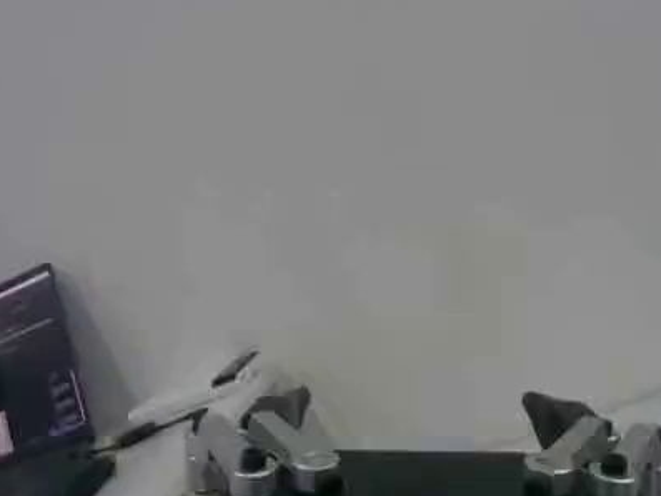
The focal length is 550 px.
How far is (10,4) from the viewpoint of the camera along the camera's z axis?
781 mm

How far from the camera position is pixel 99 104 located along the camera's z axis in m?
0.768

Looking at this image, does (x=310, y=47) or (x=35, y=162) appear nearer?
(x=310, y=47)

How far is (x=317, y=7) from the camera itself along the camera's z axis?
2.166 feet

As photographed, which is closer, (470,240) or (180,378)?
(470,240)

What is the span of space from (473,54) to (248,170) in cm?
31.1

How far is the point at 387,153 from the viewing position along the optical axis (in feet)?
2.182

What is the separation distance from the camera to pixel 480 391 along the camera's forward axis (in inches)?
26.92

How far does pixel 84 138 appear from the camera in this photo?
0.783 m

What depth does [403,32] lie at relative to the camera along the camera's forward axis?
0.634 meters

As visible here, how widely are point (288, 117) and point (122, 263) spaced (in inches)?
12.47

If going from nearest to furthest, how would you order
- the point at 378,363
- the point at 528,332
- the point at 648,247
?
the point at 648,247 < the point at 528,332 < the point at 378,363

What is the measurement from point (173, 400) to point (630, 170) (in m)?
0.622

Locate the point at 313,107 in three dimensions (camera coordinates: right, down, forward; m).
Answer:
(-0.018, -0.172, 0.683)

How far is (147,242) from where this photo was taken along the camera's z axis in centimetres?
78.1

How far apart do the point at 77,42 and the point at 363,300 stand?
504 mm

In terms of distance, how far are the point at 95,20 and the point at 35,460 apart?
0.595 metres

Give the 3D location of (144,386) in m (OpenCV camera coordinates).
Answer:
(-0.265, 0.201, 0.817)

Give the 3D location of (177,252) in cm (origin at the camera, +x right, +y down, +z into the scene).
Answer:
(-20.4, 0.6, 77.1)

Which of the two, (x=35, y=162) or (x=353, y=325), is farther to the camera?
(x=35, y=162)

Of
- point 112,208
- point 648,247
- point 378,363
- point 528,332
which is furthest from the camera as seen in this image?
point 112,208

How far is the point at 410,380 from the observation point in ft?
2.325

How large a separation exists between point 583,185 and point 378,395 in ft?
1.216
